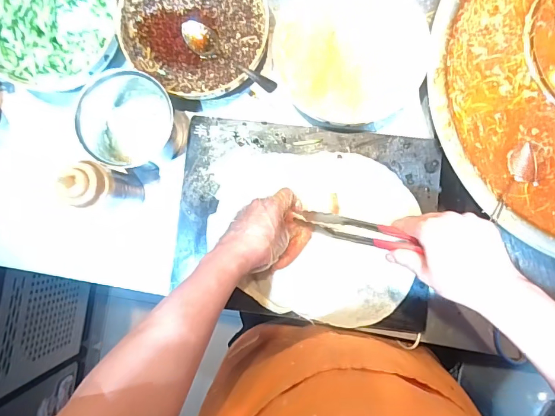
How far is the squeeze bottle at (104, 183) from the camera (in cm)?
57.1
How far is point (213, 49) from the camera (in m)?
0.600
